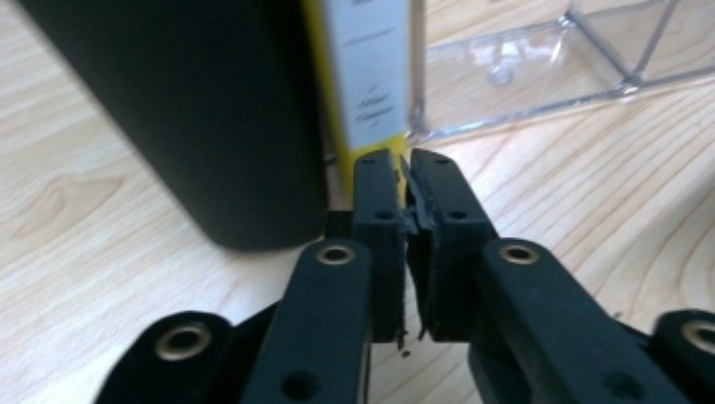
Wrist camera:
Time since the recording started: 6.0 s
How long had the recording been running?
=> 6.0 seconds
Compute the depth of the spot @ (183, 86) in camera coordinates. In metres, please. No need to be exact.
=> 0.08 meters.
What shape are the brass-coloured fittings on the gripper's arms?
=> Round, like rings
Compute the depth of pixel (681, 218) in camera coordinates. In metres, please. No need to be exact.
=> 0.13 meters.
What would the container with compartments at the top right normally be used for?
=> Sorting and holding small items
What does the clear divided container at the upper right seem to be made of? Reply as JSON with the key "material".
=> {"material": "clear plastic"}
